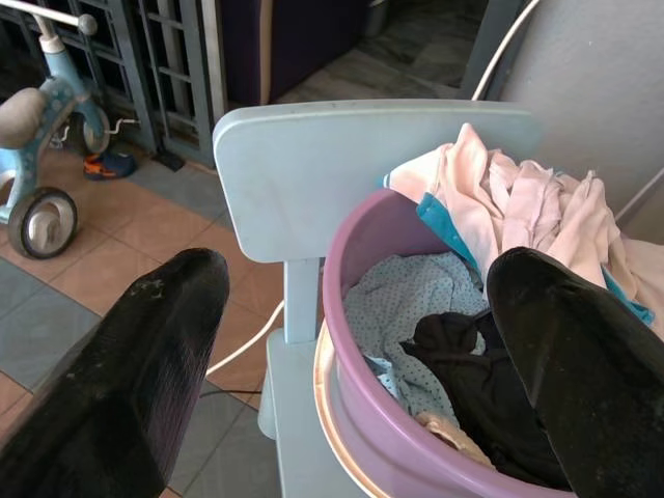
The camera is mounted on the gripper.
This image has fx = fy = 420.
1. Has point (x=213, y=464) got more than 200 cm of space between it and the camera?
No
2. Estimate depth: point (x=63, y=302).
It's about 94.6 cm away.
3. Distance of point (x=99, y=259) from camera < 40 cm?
No
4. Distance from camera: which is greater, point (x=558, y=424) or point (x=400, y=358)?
Point (x=400, y=358) is farther.
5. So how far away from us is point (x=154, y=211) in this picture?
About 111.5 cm.
